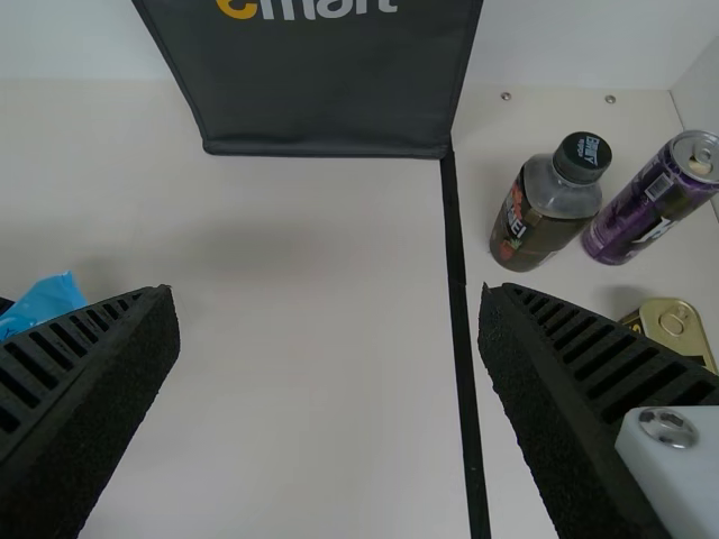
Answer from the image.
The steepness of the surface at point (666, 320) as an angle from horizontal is 5°.
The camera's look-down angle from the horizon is 65°.
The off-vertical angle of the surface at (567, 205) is 33°.
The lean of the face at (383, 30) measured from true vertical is 2°.
